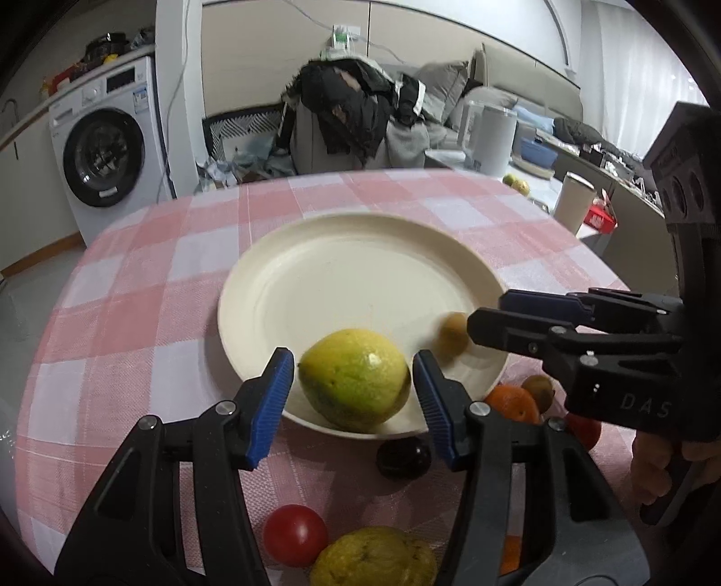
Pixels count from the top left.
- the point at column 423, row 63 z distance from camera (centimeters): 142.5
- the pink checked tablecloth @ column 134, row 315 depth value (centimeters): 18.3
- the point at column 294, row 62 compared to the point at column 287, row 304, nearer: point at column 287, row 304
